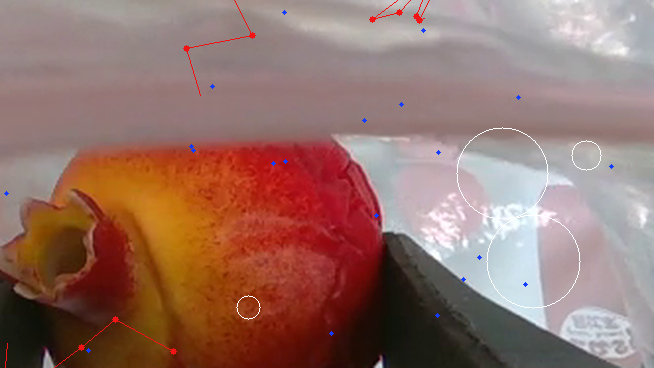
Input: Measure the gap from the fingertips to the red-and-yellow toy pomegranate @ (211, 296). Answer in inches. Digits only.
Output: 1.5
